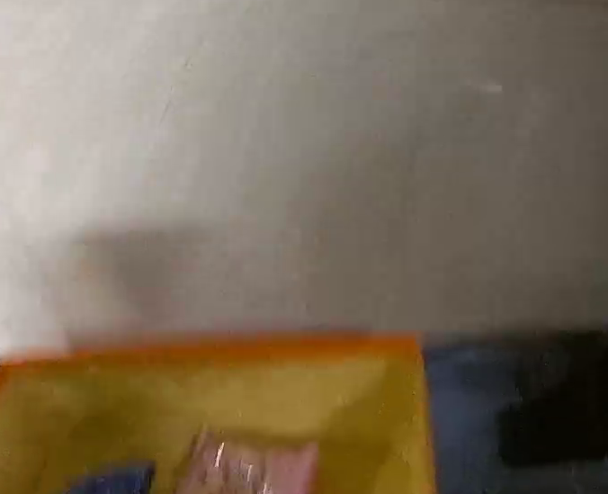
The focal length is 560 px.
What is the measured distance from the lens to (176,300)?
44.1 centimetres

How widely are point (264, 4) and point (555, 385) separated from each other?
0.302 m

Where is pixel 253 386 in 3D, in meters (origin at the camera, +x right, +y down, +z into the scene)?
(-0.038, 0.103, 0.400)

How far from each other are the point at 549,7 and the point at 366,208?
186mm

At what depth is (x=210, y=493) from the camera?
0.391 meters

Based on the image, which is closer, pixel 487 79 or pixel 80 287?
pixel 487 79

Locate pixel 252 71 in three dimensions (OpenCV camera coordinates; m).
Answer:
(-0.030, -0.109, 0.330)

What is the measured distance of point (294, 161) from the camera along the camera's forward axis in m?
0.366

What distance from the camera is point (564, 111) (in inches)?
12.88

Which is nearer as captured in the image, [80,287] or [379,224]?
[379,224]

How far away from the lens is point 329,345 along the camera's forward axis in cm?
37.5

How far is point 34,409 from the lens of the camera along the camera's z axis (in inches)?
16.59

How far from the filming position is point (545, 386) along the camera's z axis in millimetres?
341

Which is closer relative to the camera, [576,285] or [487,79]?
[487,79]

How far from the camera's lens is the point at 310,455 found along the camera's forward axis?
407 mm

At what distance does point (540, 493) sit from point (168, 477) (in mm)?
298

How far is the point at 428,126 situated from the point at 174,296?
0.238 meters

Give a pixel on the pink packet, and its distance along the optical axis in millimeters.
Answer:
[249, 481], 391 millimeters
